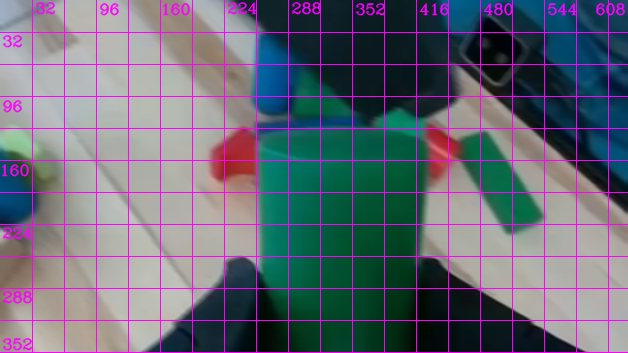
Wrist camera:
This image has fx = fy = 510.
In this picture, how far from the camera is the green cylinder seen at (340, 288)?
Approximately 3.2 in.

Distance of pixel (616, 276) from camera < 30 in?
Yes.

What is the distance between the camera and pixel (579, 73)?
Approximately 24.9 in.

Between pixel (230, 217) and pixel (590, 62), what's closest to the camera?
Pixel (230, 217).

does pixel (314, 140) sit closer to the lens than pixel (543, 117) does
Yes.

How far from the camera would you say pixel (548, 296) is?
Approximately 13.1 in.

